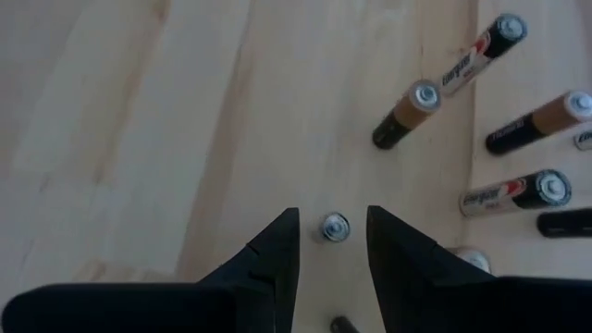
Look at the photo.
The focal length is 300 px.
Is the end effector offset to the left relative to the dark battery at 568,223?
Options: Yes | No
Yes
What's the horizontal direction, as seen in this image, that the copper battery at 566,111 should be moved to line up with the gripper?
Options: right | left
left
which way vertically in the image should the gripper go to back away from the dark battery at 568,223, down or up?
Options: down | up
up
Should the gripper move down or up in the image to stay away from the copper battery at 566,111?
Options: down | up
down
